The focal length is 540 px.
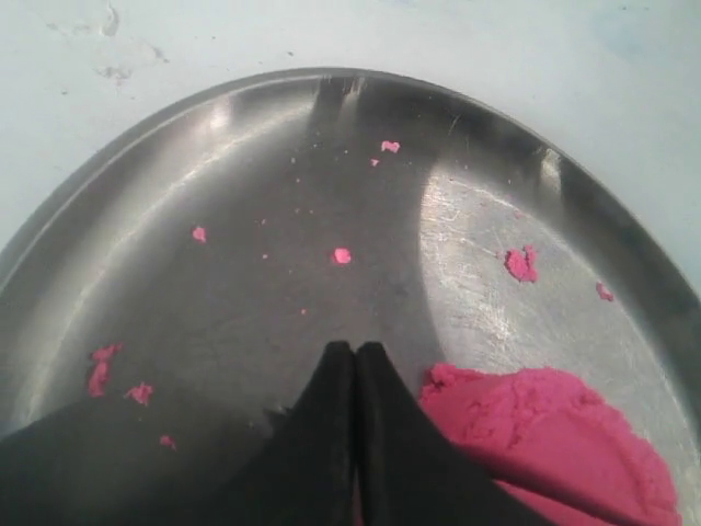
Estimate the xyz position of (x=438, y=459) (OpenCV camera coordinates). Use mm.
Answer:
(12, 30, 74)

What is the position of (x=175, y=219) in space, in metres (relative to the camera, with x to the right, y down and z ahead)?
(-0.045, -0.005, 0.140)

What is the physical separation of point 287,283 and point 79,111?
0.231 ft

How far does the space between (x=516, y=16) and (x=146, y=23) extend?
0.672 ft

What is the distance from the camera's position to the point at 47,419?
108mm

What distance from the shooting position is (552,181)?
219mm

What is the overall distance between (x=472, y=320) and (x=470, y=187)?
0.178ft

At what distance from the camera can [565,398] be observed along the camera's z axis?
0.136 metres

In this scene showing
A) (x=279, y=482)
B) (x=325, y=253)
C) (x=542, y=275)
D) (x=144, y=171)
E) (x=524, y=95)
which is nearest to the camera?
(x=279, y=482)

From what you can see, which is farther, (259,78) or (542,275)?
(542,275)

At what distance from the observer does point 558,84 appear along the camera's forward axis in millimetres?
280

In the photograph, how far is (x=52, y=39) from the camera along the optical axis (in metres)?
0.147

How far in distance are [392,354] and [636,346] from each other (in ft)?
0.369

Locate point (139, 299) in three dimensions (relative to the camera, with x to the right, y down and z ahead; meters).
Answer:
(-0.049, 0.014, 0.127)

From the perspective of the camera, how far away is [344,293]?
0.157 metres

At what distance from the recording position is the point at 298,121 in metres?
0.172

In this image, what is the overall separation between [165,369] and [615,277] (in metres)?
0.178

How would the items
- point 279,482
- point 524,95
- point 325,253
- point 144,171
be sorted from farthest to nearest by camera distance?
1. point 524,95
2. point 325,253
3. point 144,171
4. point 279,482

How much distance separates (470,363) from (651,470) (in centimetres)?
5.4

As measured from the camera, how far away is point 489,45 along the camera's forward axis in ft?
0.865

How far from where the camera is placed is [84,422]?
0.368 feet

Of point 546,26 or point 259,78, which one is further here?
point 546,26
